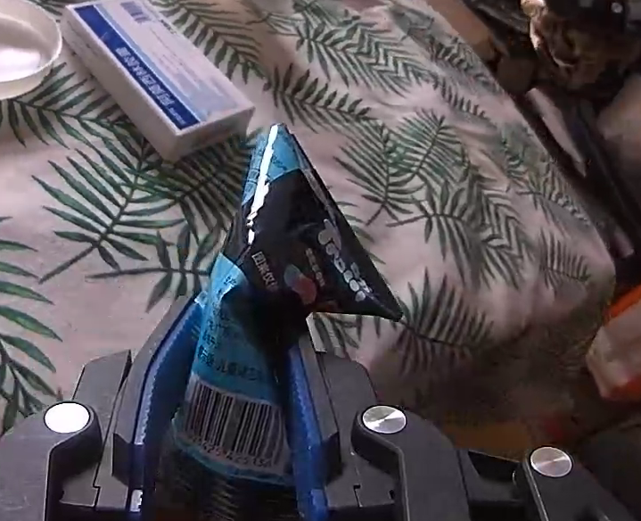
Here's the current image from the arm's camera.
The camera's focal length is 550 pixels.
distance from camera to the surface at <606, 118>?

1.193 m

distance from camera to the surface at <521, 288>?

0.433 m

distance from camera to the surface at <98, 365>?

0.093 m

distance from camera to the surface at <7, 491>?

0.062 m

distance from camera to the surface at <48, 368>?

0.211 m

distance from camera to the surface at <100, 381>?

0.090 m

